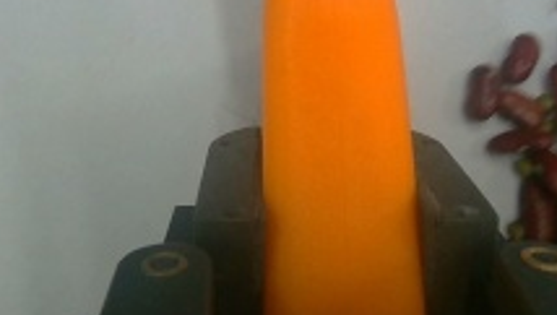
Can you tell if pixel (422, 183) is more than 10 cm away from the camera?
no
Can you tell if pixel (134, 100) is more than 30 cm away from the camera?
no
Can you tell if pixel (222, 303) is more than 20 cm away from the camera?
no
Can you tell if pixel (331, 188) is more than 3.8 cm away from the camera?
yes
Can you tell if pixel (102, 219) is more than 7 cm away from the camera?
yes
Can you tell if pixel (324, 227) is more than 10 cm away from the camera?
no
